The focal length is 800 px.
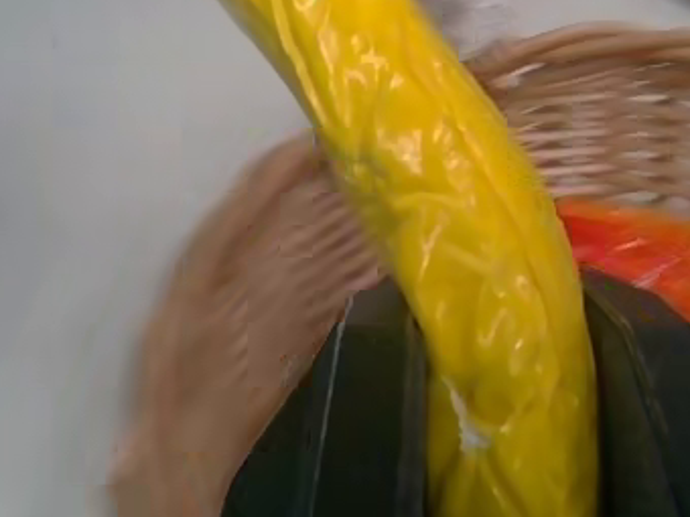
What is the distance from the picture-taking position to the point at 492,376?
0.07m

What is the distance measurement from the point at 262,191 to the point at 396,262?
129 millimetres

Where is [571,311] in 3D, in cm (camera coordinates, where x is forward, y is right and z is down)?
(7.3, 2.1, 0.5)

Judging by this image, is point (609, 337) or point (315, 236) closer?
point (609, 337)

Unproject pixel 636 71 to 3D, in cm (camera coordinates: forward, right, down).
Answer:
(22.3, 8.4, -5.4)

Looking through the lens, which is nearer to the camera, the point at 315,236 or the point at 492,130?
the point at 492,130

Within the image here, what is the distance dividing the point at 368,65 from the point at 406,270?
2.2 cm

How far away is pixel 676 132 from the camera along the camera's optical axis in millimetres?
236

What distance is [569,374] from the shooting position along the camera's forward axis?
6.9cm

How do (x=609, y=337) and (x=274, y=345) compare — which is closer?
(x=609, y=337)

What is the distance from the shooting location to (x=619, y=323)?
72 mm

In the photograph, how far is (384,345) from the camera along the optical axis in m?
0.07

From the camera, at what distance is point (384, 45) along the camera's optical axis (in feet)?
0.27

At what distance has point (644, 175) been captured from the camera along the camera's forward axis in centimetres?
24.9

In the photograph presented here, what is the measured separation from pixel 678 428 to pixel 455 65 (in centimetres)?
4.4

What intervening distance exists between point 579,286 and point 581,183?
0.606 feet

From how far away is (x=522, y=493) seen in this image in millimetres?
66

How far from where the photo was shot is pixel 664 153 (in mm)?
241

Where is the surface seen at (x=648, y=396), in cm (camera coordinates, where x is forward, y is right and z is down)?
(6.3, 2.4, 1.1)
